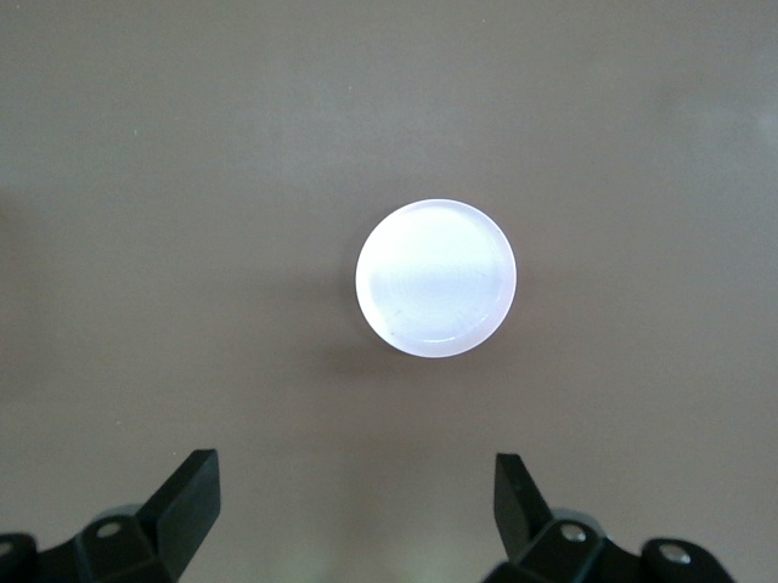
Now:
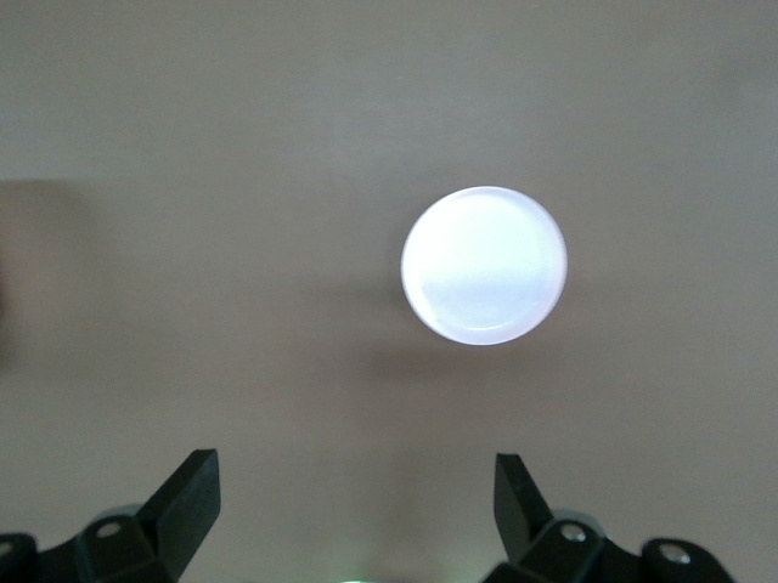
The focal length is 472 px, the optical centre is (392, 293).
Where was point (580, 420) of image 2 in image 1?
[531, 426]
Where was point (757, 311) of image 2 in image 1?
[692, 317]
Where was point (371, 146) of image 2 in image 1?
[322, 157]
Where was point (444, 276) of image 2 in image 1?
[397, 288]
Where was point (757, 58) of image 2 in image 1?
[688, 81]
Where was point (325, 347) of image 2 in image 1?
[277, 362]
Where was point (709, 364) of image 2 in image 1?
[649, 368]
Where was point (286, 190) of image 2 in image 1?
[234, 201]
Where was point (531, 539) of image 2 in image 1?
on the gripper
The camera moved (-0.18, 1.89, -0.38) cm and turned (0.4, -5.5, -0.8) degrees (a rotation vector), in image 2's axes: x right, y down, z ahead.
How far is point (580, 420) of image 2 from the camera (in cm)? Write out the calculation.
In image 1: (531, 426)
Lens distortion: small
Corrected for the turn = (531, 426) rotated by (-0.4, 5.5, 0.8) degrees = (580, 436)
Parallax in y = 436 - 420 = 16 px
Pixels from centre = 436 - 293 = 143 px
Depth = (focal length * move down - pixels from centre * move ahead) / parallax = (472 * 1.89 - 143 * (-0.38)) / 16 = (892.08 - (-54.34)) / 16 = 946.42 / 16 = 59.2 cm
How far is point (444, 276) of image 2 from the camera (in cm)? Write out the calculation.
In image 1: (397, 288)
Lens distortion: small
Corrected for the turn = (397, 288) rotated by (-0.4, 5.5, 0.8) degrees = (443, 292)
Parallax in y = 292 - 276 = 16 px
Pixels from centre = 292 - 293 = -1 px
Depth = (focal length * move down - pixels from centre * move ahead) / parallax = (472 * 1.89 - (-1) * (-0.38)) / 16 = (892.08 - 0.38) / 16 = 891.7 / 16 = 55.7 cm
